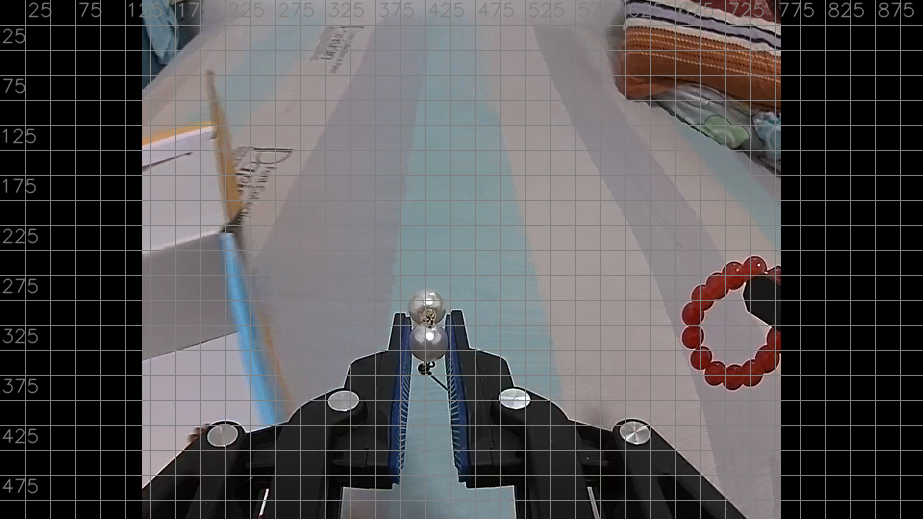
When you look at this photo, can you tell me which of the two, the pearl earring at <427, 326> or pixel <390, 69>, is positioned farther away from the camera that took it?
Pixel <390, 69>.
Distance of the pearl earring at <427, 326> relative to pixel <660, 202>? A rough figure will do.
53 cm.
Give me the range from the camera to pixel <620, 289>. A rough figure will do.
40 cm.
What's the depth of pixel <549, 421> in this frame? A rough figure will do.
7 cm.
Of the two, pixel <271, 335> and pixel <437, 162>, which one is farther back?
Pixel <437, 162>.
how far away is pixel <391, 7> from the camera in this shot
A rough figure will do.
97 cm.
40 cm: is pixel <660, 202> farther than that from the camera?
Yes.
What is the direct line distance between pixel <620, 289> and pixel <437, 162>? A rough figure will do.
30 cm.
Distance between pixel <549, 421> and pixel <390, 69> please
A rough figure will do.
83 cm.
